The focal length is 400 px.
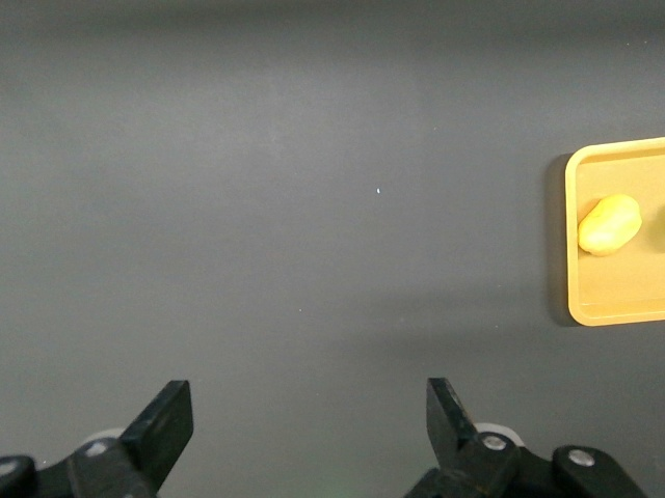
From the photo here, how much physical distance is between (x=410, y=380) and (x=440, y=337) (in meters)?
0.084

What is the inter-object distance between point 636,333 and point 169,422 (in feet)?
2.354

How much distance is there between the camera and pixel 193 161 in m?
0.607

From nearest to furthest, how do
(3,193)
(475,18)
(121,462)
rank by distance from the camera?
(121,462), (475,18), (3,193)

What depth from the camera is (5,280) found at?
64.6cm

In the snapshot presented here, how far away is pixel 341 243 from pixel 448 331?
21.8 cm

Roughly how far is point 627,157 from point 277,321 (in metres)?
0.570

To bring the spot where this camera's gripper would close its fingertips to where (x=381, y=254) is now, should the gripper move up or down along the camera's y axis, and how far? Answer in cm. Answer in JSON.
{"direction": "up", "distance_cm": 6.0}

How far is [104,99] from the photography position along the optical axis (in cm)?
59.8

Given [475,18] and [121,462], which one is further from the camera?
[475,18]

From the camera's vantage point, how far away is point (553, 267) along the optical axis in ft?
2.000

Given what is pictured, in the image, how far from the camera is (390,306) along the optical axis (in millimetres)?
628

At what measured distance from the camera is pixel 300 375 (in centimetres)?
65.1

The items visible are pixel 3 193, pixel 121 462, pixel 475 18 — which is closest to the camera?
pixel 121 462

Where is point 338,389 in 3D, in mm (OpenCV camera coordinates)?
(4, 221, 652)

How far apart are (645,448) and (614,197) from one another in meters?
0.418

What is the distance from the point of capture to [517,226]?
0.603m

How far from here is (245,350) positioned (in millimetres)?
648

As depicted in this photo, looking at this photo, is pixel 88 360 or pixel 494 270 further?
pixel 88 360

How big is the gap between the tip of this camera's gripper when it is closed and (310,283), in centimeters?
46.5

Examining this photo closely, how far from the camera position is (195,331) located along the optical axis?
64.6cm

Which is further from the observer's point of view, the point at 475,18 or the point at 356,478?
the point at 356,478

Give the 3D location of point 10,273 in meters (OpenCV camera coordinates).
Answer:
(-0.524, 0.032, 0.644)

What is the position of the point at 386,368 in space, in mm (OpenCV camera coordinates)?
(80, 185, 644)

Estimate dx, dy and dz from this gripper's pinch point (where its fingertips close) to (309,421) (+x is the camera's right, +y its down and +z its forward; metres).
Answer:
(-0.034, 0.216, 0.498)

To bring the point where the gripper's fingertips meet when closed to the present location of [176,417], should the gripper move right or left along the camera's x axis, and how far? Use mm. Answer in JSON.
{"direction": "left", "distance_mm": 45}

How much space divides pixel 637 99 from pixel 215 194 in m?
0.628
